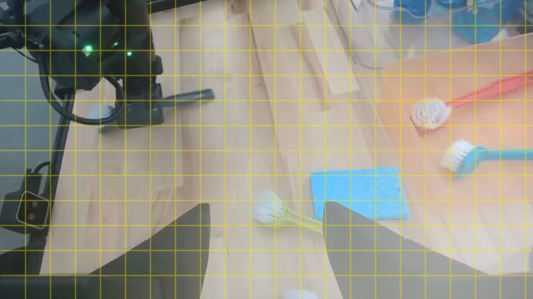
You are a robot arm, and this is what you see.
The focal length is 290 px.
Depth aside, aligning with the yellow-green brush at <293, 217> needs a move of 4.9 centimetres to the right and 11.7 centimetres down.
